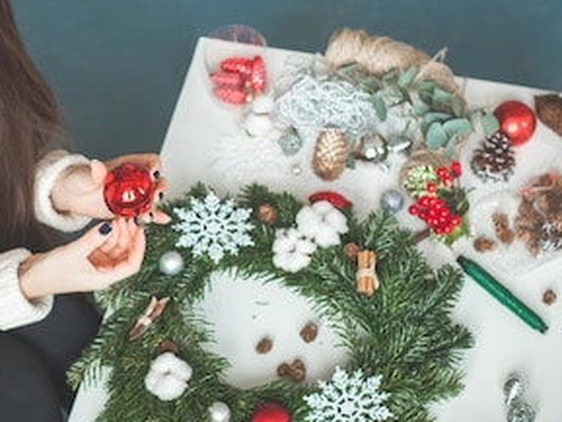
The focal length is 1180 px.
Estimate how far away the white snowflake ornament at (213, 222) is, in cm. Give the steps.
Opposite edges: (171, 226), (254, 226)
Actual span across the view ≈ 10.0 cm
Apparent span = 254 - 171 = 83 px
Depth = focal length * actual span / apparent span = 1180 * 10.0 / 83 = 142.2 cm
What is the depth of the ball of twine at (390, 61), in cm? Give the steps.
Opposite edges: (323, 56), (457, 83)
Actual span across the view ≈ 18.3 cm
Apparent span = sqrt((457 - 323)^2 + (83 - 56)^2) = 137 px
Depth = focal length * actual span / apparent span = 1180 * 18.3 / 137 = 157.6 cm
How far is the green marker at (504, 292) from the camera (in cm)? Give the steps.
Opposite edges: (456, 256), (546, 331)
Actual span across the view ≈ 13.6 cm
Apparent span = sqrt((546 - 456)^2 + (331 - 256)^2) = 117 px
Depth = focal length * actual span / apparent span = 1180 * 13.6 / 117 = 137.2 cm
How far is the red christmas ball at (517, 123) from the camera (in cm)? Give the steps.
Opposite edges: (499, 103), (531, 138)
Actual span across the view ≈ 6.0 cm
Apparent span = sqrt((531 - 499)^2 + (138 - 103)^2) = 47 px
Depth = focal length * actual span / apparent span = 1180 * 6.0 / 47 = 150.6 cm
